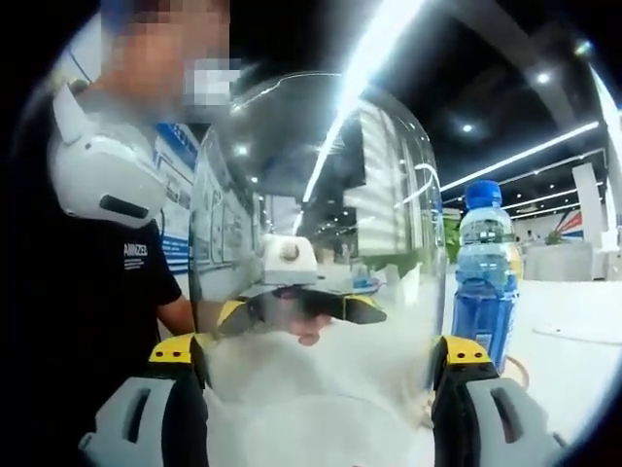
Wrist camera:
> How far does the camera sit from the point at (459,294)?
0.15 meters
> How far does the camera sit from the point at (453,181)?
3.72 meters
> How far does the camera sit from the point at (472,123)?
2.02 meters
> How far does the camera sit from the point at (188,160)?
2.17 meters
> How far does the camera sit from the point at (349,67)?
1.61 meters
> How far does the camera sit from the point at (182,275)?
2.08 meters
